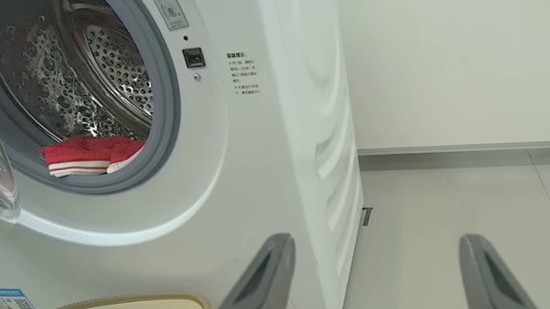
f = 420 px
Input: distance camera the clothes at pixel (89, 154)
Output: 0.668 meters
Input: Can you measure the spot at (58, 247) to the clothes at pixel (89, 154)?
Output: 0.153 meters
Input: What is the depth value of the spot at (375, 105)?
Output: 1.097 meters
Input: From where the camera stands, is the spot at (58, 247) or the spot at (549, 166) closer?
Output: the spot at (58, 247)
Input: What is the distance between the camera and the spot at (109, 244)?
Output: 0.658 meters
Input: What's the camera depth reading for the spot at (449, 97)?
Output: 1.039 meters
